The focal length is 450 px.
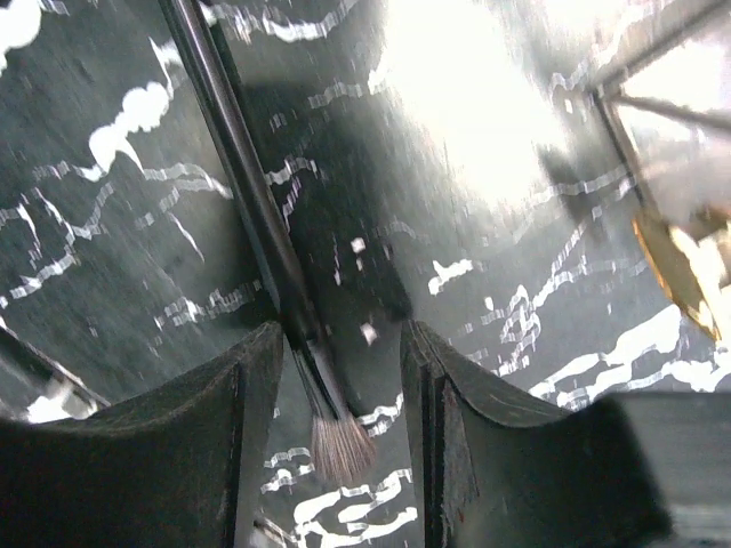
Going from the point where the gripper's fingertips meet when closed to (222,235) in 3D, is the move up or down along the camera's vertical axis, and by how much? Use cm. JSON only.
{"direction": "up", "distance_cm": 3.0}

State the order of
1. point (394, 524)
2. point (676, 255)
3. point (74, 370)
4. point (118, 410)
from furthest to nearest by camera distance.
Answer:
point (394, 524) → point (74, 370) → point (676, 255) → point (118, 410)

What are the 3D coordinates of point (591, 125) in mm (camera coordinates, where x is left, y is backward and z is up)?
(-65, -128, 44)

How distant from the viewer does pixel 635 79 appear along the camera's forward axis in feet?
0.403

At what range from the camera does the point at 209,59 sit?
0.114 metres

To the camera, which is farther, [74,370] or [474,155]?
[74,370]

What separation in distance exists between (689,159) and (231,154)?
136 millimetres

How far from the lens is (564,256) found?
0.148 meters

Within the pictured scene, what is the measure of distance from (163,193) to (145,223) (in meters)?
0.012

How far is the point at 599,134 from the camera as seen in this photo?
0.426 ft

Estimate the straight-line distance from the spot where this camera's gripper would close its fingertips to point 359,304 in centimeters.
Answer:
1.0

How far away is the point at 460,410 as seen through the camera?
73 mm

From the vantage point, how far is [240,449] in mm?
96

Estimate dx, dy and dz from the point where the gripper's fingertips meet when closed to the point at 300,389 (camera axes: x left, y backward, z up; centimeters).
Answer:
(1.6, -1.9, -2.5)

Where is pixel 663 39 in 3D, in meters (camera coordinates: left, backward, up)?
(-0.079, -0.119, 0.064)

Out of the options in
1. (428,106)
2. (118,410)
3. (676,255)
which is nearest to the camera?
(118,410)

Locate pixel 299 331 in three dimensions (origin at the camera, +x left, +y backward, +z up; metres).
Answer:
(0.022, -0.152, -0.018)

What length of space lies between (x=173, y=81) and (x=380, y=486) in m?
0.174

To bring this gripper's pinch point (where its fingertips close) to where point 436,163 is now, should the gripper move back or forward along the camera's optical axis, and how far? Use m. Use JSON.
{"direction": "back", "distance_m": 0.018}

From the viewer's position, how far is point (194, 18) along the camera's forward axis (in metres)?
0.110

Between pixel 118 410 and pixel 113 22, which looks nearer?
pixel 118 410

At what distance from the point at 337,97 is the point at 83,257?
0.302 feet

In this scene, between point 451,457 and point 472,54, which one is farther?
point 472,54

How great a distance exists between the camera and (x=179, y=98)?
0.390 ft

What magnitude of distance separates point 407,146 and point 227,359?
75mm

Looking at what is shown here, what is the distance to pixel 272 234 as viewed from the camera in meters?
0.135

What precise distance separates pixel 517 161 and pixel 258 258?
0.084 meters
